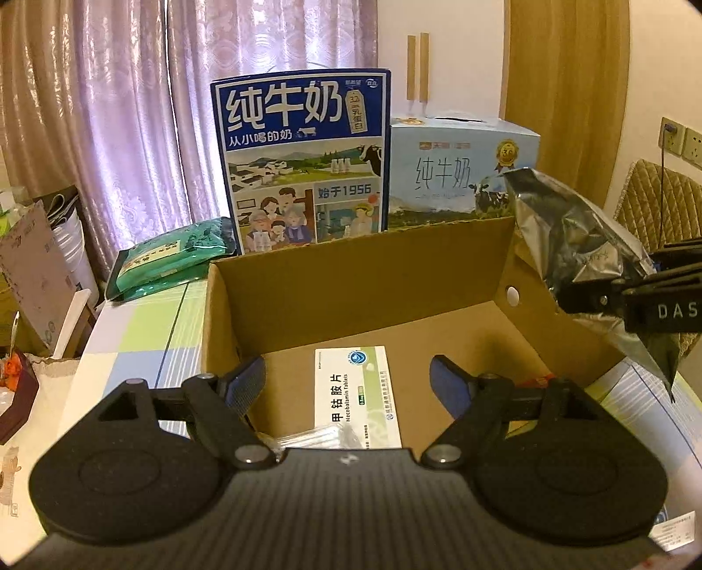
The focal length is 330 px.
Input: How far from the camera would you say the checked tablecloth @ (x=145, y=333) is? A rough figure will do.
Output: The camera sees the checked tablecloth @ (x=145, y=333) at a depth of 37 centimeters.
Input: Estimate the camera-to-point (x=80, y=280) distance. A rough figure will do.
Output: Point (x=80, y=280) has a depth from the camera of 103 centimeters.
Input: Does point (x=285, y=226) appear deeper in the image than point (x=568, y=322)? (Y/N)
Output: Y.
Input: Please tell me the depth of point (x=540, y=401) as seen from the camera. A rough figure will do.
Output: From the lens, point (x=540, y=401) is about 8 centimeters away.
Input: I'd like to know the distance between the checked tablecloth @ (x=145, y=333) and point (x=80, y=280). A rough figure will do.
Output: A straight line from the checked tablecloth @ (x=145, y=333) to point (x=80, y=280) would be 109 centimeters long.
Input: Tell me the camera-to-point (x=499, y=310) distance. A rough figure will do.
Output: The depth of point (x=499, y=310) is 40 centimeters.
